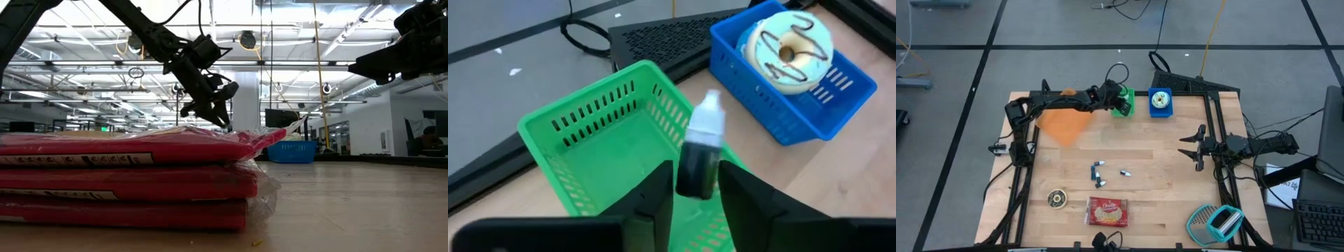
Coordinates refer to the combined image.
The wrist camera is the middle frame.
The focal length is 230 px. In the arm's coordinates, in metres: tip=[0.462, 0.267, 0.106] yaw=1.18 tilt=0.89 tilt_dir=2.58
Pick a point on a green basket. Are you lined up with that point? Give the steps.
Green basket: pixel (599, 151)
Where the gripper would land if lowered vertically: (694, 168)
Gap right in the picture ≈ -0.059 m
Gap up in the picture ≈ 0.046 m
Picture right, in the arm's axes = (cos(yaw), sin(yaw)) = (cos(1.18), sin(1.18)) = (0.381, 0.925)
Picture up, in the arm's axes = (-sin(yaw), cos(yaw)) = (-0.925, 0.381)
Move = gap right × picture right + gap up × picture up = -0.059 × (0.381, 0.925) + 0.046 × (-0.925, 0.381) = (-0.065, -0.037) m
Goal = tip + move = (0.462, 0.267) + (-0.065, -0.037) = (0.397, 0.230) m
Distance to move = √((-0.065)² + (-0.037)²) = 0.075 m
Lined up (within 0.02 m)? 0.075 ≥ 0.02, so no
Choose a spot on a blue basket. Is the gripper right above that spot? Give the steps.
Blue basket: pixel (798, 111)
Where the gripper would land if lowered vertically: (694, 168)
Gap right in the picture ≈ 0.108 m
Gap up in the picture ≈ 0.071 m
Picture right, in the arm's axes = (cos(yaw), sin(yaw)) = (cos(1.18), sin(1.18)) = (0.381, 0.925)
Picture up, in the arm's axes = (-sin(yaw), cos(yaw)) = (-0.925, 0.381)
Move = gap right × picture right + gap up × picture up = 0.108 × (0.381, 0.925) + 0.071 × (-0.925, 0.381) = (-0.025, 0.127) m
Goal = tip + move = (0.462, 0.267) + (-0.025, 0.127) = (0.437, 0.394) m
Distance to move = √((-0.025)² + 0.127²) = 0.129 m
Lined up (within 0.02 m)? 0.129 ≥ 0.02, so no
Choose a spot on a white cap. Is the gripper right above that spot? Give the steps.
White cap: pixel (705, 122)
Where the gripper would land if lowered vertically: (694, 168)
Gap right in the picture ≈ 0.001 m
Gap up in the picture ≈ 0.014 m
Picture right, in the arm's axes = (cos(yaw), sin(yaw)) = (cos(1.18), sin(1.18)) = (0.381, 0.925)
Picture up, in the arm's axes = (-sin(yaw), cos(yaw)) = (-0.925, 0.381)
Move = gap right × picture right + gap up × picture up = 0.001 × (0.381, 0.925) + 0.014 × (-0.925, 0.381) = (-0.013, 0.006) m
Goal = tip + move = (0.462, 0.267) + (-0.013, 0.006) = (0.449, 0.273) m
Distance to move = √((-0.013)² + 0.006²) = 0.014 m
Lined up (within 0.02 m)? 0.014 < 0.02, so yes
